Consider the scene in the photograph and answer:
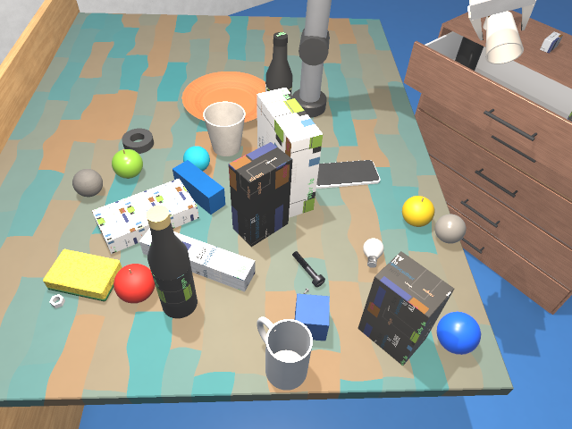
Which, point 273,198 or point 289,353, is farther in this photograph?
point 273,198

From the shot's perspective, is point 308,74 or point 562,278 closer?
point 308,74

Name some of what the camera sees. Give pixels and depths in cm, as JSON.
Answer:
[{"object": "block", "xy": [314, 314], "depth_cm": 73.6}, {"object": "box", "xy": [260, 192], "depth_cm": 79.4}]

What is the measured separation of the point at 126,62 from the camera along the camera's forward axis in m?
1.296

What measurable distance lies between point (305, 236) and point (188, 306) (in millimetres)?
267

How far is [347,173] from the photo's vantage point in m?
1.019

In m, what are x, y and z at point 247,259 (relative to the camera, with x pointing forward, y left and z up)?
(0.818, 0.068, -0.079)

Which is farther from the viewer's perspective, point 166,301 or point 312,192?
point 312,192

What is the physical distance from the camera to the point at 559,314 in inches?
71.51

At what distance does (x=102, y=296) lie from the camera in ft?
2.564

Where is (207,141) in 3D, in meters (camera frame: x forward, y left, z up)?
(1.084, 0.182, 0.169)

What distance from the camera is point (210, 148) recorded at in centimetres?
106.8

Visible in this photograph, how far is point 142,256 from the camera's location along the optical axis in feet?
2.822

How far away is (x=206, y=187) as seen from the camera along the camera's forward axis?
917 millimetres

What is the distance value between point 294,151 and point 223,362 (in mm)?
367

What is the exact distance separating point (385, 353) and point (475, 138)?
119.0 centimetres

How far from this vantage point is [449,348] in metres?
0.729

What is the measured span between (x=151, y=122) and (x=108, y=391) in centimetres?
64.9
